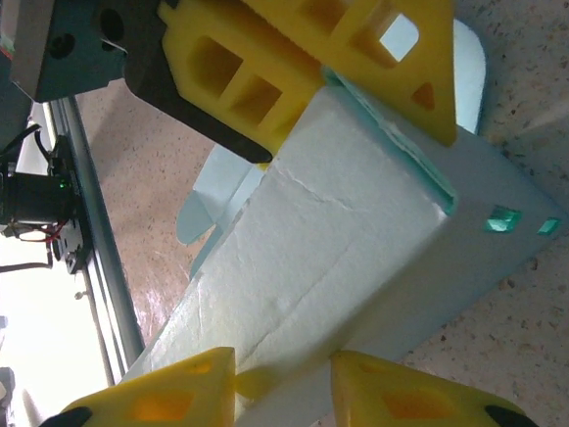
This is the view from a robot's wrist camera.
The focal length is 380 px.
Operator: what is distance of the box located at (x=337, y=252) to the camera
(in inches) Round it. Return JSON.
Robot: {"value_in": 3}
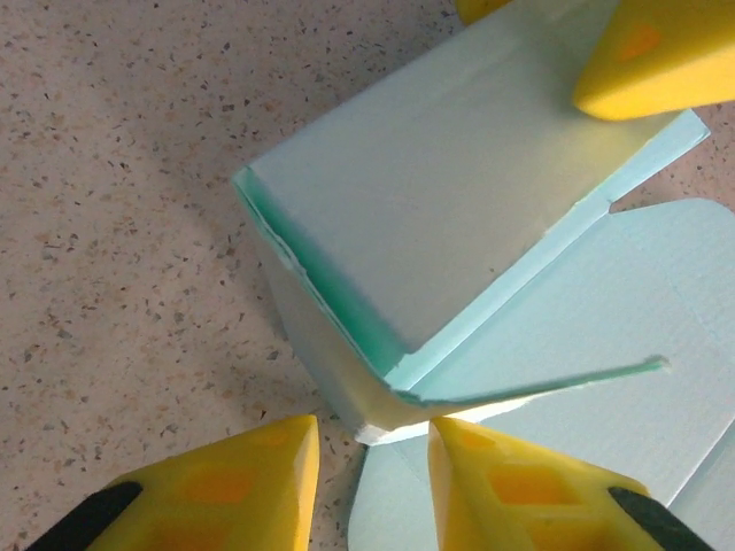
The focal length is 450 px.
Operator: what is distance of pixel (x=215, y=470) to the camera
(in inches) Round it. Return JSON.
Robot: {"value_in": 3}
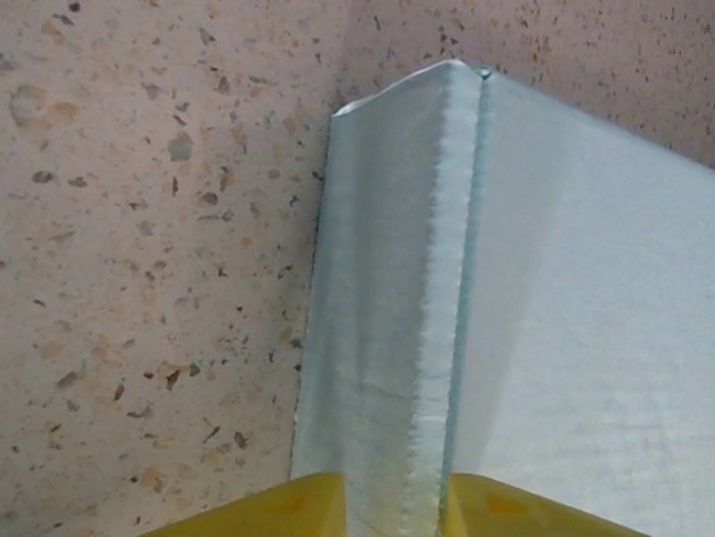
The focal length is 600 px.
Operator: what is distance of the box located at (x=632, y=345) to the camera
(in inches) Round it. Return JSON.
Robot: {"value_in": 5}
